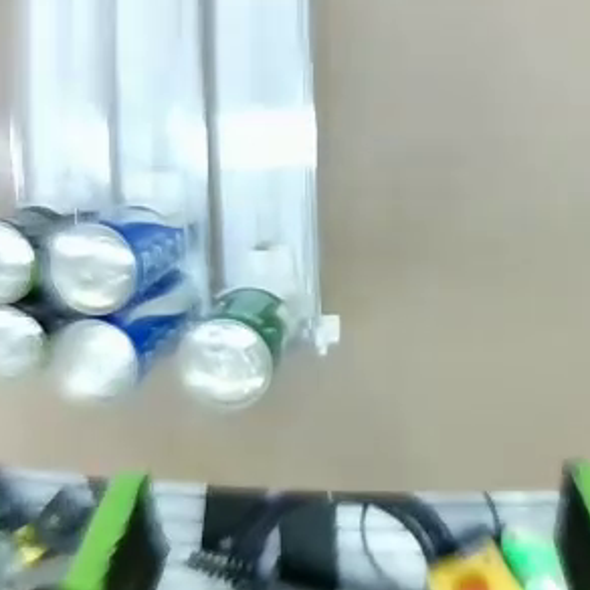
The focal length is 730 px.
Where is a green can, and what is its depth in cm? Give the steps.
Pixel: (227, 354)
Opposite edges: (192, 328), (276, 363)
Apparent size = √((276 − 192)² + (363 − 328)²) = 91 px
Physical size ≈ 4.9 cm
Depth = focal length × physical size / apparent size = 730 × 4.9 / 91 = 39.3 cm
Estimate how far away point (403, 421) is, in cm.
54.2
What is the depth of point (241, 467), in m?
0.556
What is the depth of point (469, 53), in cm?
49.3
